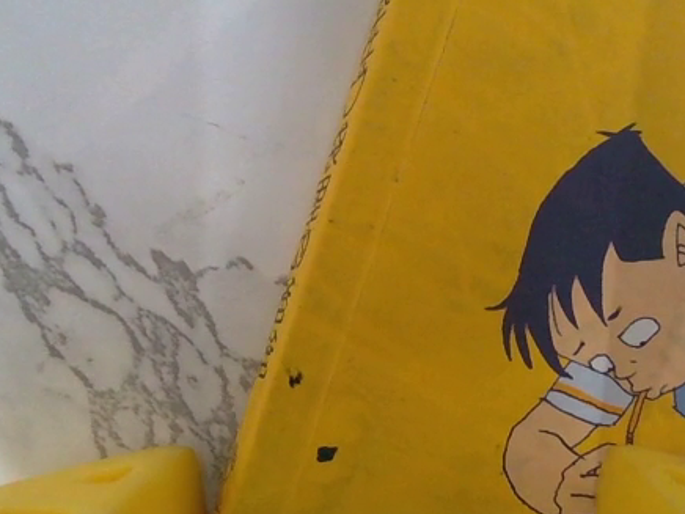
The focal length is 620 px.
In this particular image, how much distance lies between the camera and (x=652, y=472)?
0.075 m

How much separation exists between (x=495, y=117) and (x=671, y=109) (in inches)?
1.04

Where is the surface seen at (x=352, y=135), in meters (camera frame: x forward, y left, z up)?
(0.078, -0.001, 0.015)

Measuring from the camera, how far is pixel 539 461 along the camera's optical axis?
0.281ft

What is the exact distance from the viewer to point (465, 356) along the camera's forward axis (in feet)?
0.270

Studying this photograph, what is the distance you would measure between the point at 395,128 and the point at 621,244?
36 mm

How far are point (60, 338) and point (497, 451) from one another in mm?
62

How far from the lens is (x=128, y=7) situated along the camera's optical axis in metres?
0.083

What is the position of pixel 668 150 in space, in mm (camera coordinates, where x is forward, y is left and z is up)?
(84, -46, 15)

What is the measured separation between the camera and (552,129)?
81 mm

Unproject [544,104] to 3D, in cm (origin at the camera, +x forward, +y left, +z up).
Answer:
(8.0, -2.7, 2.0)

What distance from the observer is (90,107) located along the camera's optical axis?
0.083m

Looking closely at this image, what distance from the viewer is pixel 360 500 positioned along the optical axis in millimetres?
83

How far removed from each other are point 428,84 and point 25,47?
51 mm

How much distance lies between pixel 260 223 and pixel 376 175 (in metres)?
0.020

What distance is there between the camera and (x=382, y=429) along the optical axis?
8.2cm

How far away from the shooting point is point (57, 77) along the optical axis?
0.082 meters

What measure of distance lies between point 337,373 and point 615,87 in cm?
5.4
